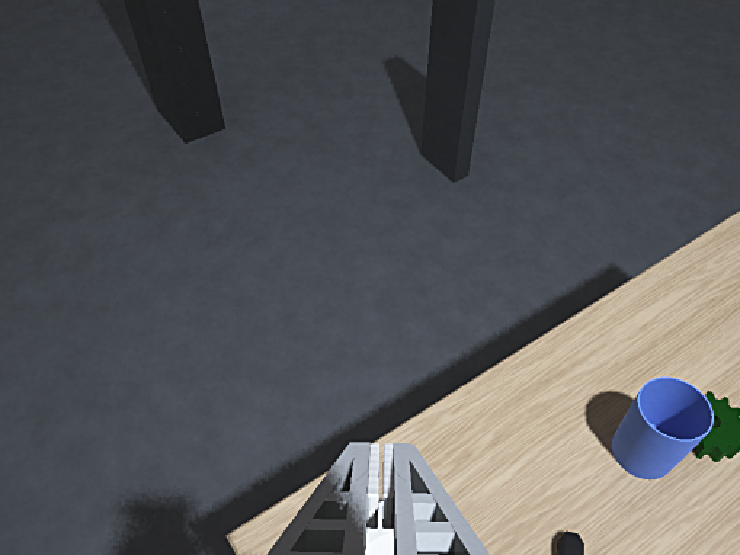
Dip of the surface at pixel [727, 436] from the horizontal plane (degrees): 0
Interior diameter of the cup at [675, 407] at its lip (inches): 2
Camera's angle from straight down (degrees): 42
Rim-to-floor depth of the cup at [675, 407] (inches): 2
